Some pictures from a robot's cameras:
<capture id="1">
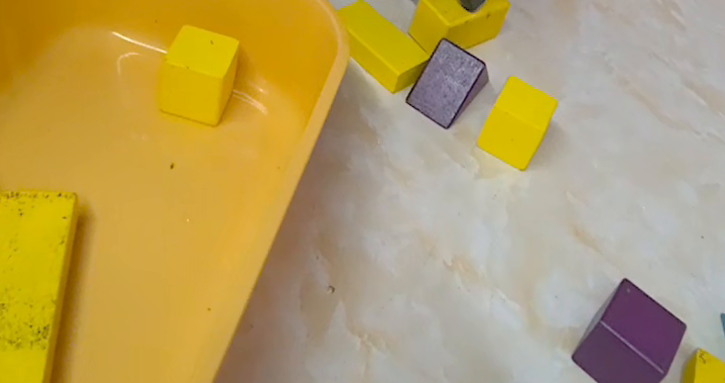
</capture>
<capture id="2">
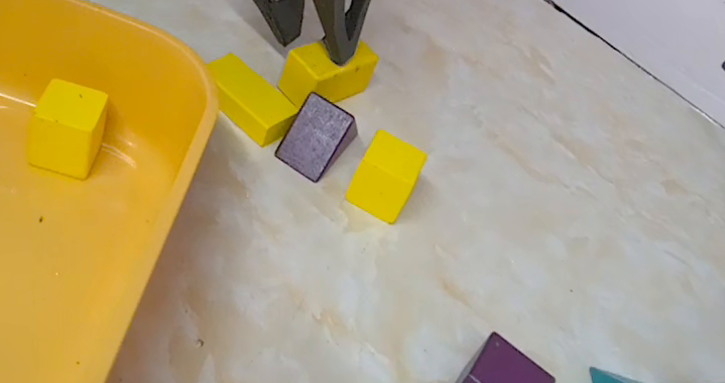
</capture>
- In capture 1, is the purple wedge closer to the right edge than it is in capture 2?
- Yes.
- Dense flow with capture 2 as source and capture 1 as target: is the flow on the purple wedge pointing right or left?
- Right.
